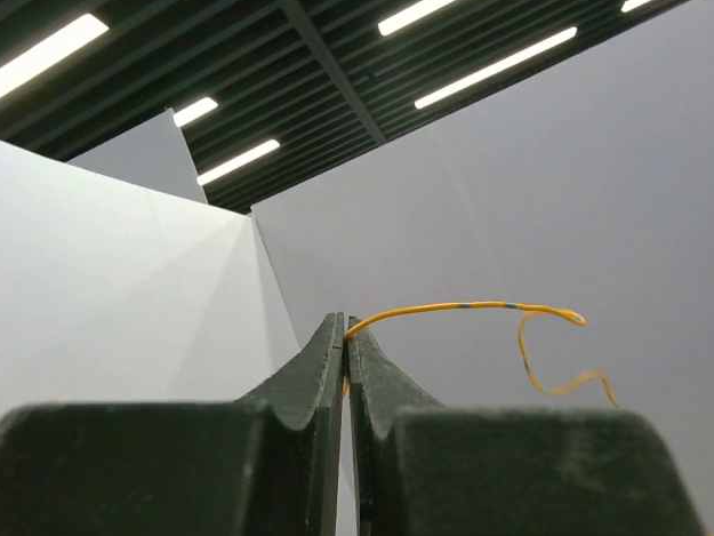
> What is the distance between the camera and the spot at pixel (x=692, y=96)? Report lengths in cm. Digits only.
71.5
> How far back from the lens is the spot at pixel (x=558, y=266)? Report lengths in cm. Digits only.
75.4
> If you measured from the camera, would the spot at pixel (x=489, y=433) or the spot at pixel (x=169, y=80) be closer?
spot at pixel (x=489, y=433)
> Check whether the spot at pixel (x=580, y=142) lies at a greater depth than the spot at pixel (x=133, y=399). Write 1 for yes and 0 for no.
1
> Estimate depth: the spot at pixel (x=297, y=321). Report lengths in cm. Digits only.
86.3
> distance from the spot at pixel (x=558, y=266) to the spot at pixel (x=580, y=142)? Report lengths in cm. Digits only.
21.3
